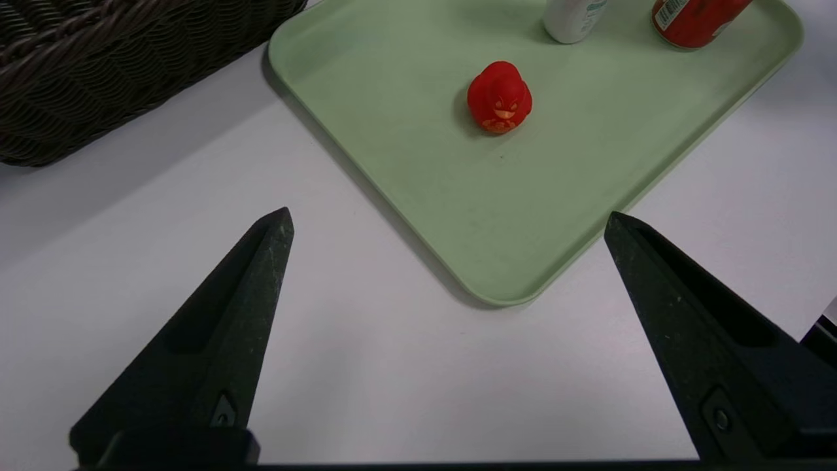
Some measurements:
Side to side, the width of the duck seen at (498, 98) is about 4.2 cm.
